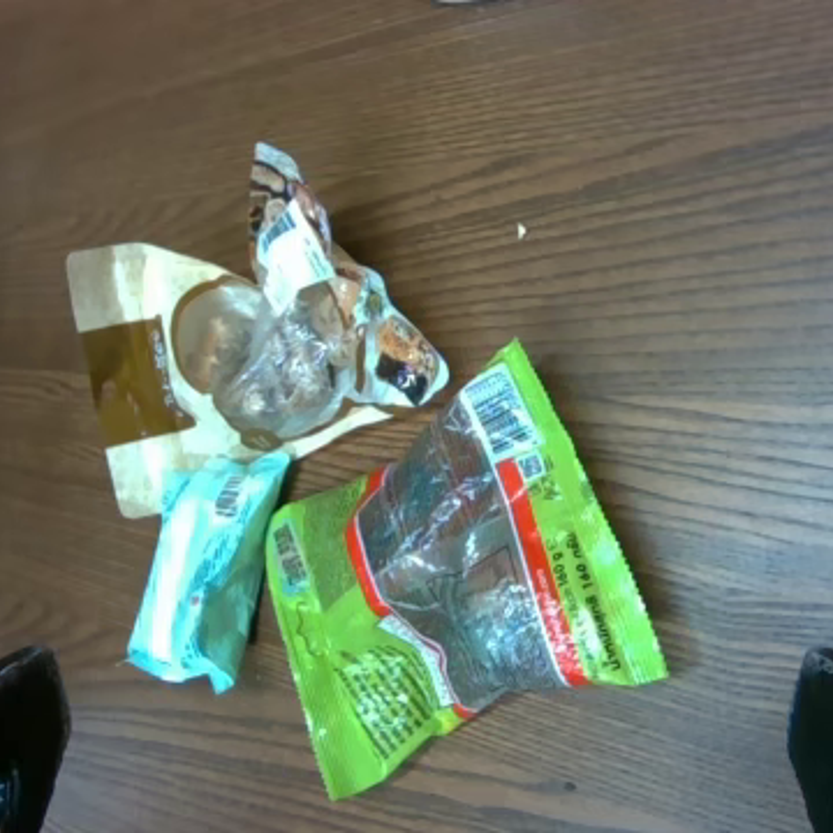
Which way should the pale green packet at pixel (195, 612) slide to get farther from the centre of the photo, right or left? left
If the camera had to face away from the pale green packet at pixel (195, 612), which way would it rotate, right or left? right
